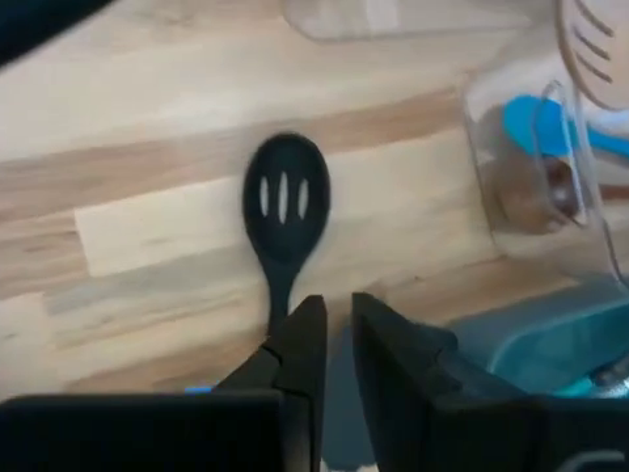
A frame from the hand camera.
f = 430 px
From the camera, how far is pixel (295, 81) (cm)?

Around 28.3 centimetres.

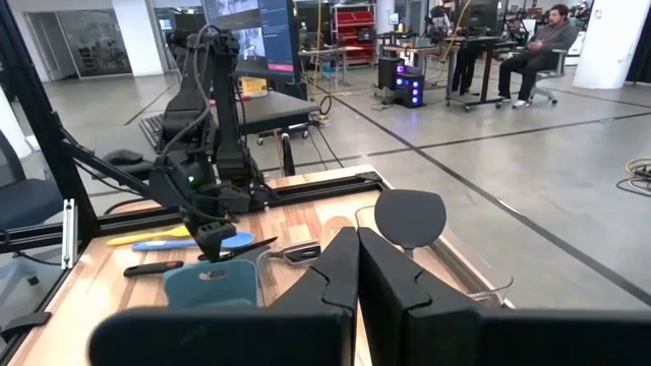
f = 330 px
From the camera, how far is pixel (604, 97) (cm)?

Around 503.5 centimetres.

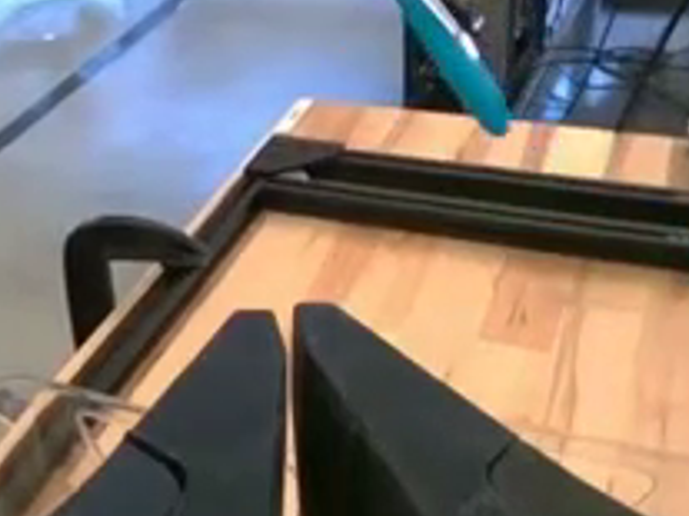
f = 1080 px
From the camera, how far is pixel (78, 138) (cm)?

Around 280.8 centimetres.

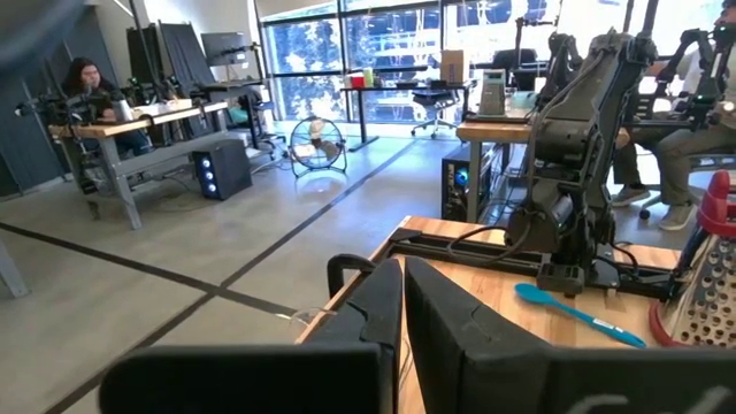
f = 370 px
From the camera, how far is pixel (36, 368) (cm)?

Around 174.4 centimetres.

